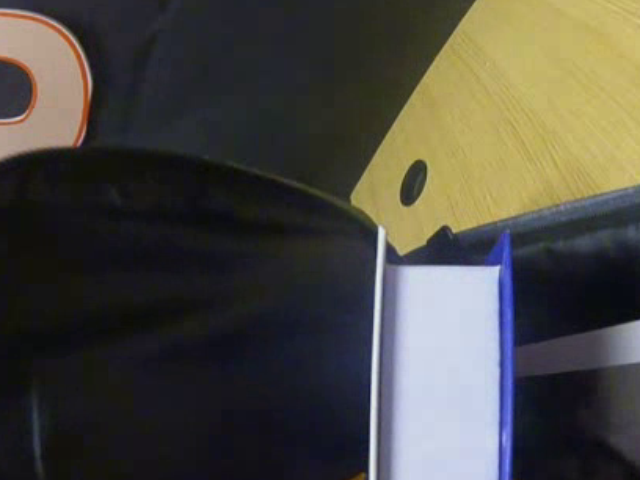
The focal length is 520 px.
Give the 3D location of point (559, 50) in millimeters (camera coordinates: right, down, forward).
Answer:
(185, -180, 352)

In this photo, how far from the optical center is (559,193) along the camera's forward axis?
0.32 metres

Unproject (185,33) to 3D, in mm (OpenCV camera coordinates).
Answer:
(-152, -249, 489)

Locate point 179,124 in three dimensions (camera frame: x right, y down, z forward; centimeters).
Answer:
(-17.2, -15.7, 58.1)

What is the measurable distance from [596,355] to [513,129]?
0.862 feet

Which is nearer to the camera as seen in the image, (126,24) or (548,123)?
(548,123)

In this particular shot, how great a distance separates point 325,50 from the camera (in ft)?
1.77

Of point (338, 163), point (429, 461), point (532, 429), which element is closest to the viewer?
point (429, 461)

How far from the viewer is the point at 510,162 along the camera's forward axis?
388 millimetres

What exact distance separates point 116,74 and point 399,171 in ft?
1.18

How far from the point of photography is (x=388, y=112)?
2.072 feet

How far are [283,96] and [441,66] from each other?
190 mm

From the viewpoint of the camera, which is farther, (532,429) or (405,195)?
(405,195)

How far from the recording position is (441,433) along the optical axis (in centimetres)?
11.2

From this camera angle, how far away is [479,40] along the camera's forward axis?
1.598 ft

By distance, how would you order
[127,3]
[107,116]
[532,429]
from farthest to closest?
[107,116] > [127,3] > [532,429]

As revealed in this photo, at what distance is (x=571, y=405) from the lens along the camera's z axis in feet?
0.65

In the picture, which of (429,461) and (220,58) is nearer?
(429,461)

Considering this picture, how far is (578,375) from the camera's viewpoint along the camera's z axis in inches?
7.82

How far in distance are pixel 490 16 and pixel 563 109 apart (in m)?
0.21

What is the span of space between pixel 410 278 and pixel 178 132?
20.61 inches

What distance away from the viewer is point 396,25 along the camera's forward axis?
0.53 m

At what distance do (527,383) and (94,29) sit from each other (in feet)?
1.76
